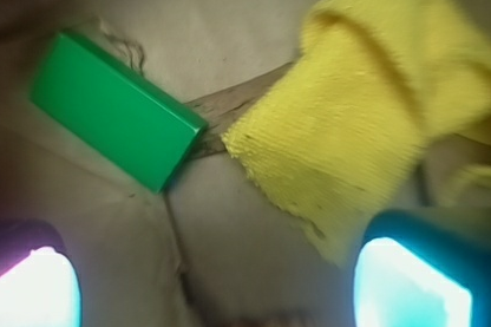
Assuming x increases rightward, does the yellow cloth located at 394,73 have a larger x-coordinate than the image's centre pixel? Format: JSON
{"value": "yes"}
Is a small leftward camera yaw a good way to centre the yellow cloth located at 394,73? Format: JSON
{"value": "no"}
